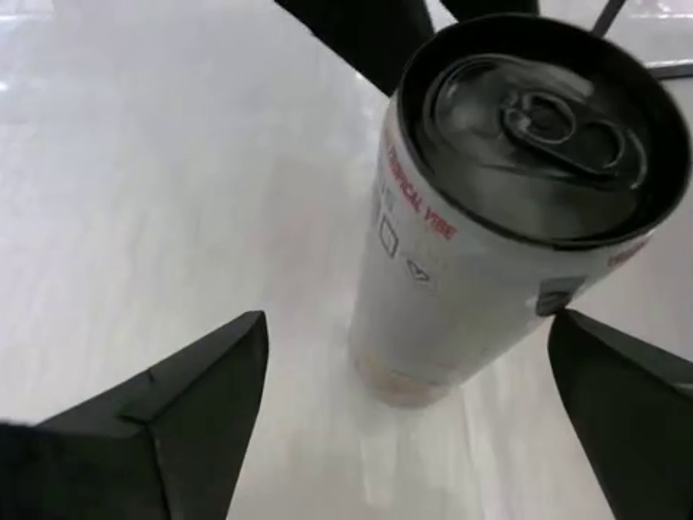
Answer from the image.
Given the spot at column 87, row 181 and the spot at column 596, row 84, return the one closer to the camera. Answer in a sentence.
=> Comparing how far the spot at column 87, row 181 and the spot at column 596, row 84 are from the camera, the nearer is the spot at column 596, row 84.
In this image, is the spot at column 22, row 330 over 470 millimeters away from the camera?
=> nope
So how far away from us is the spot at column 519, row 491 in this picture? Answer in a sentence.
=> The spot at column 519, row 491 appears at a camera distance of 200 millimeters.
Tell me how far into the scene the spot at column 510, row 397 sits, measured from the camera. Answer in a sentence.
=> The distance between the lens and the spot at column 510, row 397 is 217 millimeters.
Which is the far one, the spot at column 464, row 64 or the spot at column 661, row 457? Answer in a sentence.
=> Comparing how far the spot at column 464, row 64 and the spot at column 661, row 457 are from the camera, the farther is the spot at column 464, row 64.
